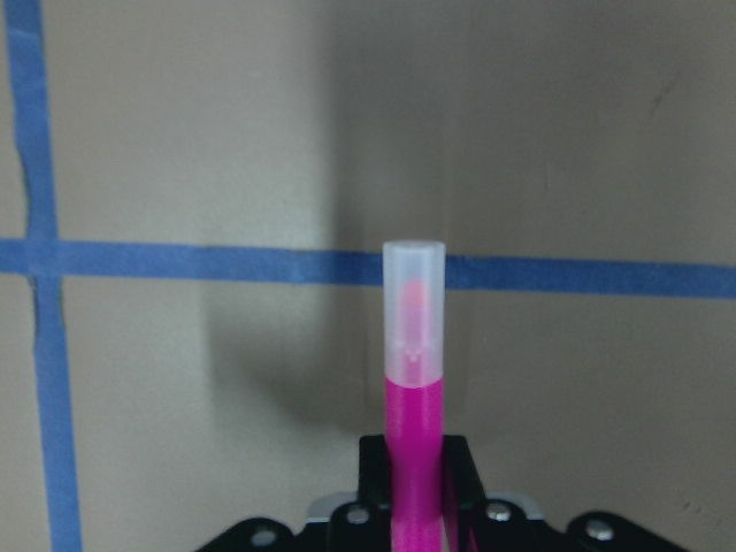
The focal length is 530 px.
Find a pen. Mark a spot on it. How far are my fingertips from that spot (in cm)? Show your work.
Where the fingertips would meet: at (412, 469), depth ≈ 16.0 cm
Pen: at (414, 381), depth ≈ 14.0 cm
Forward = object depth - fingertip depth = 14.0 - 16.0 = -2.0 cm
Right of the fingertips ≈ -0.1 cm
Down from the fingertips ≈ -3.0 cm
Straight-line distance = √(forward² + right² + down²) = √((-2.0)² + (-0.1)² + (-3.0)²) = 3.6 cm
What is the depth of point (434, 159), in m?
0.169
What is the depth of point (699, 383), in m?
0.179
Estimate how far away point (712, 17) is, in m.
0.162
